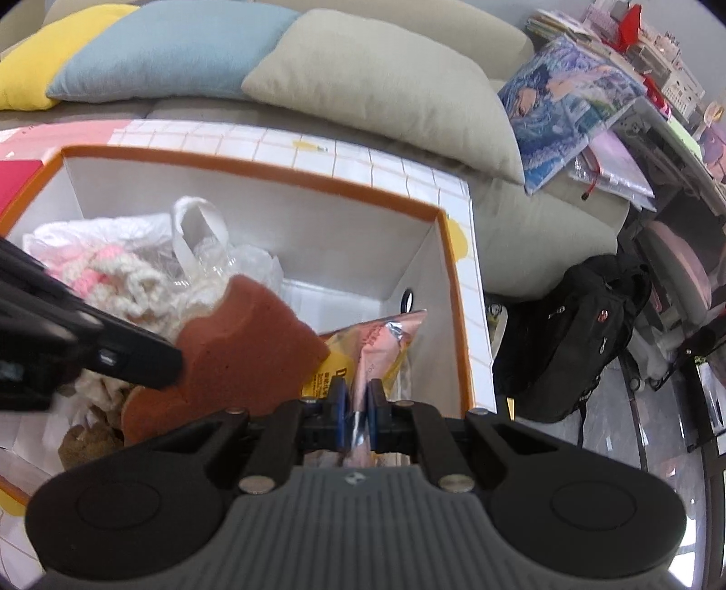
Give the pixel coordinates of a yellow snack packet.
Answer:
(326, 376)

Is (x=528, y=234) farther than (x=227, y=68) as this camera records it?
Yes

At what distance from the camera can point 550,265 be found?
0.636 meters

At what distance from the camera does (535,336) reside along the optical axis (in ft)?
2.131

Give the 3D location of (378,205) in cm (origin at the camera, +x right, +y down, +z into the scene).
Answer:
(1.3, -6.5, 21.3)

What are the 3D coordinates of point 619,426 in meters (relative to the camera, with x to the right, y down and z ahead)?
(0.850, 0.390, 0.815)

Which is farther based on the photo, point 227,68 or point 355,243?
point 227,68

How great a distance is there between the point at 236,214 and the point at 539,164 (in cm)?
56.4

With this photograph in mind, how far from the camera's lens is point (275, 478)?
0.185ft

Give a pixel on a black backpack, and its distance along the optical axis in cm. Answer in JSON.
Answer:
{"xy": [576, 336], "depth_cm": 56.9}

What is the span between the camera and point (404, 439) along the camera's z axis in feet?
0.294

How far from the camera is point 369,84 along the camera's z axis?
1.293 ft

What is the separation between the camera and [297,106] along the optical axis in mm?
405

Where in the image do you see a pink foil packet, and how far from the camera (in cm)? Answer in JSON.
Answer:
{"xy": [377, 344], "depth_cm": 15.1}

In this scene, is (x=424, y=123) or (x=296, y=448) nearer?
(x=296, y=448)

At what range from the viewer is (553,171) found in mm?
528

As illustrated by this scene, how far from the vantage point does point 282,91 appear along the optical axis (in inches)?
15.16

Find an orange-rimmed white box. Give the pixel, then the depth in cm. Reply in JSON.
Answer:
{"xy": [272, 174], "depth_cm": 19.5}

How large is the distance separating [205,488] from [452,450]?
0.168 feet

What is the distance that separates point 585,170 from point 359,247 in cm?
58.0

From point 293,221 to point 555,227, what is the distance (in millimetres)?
574
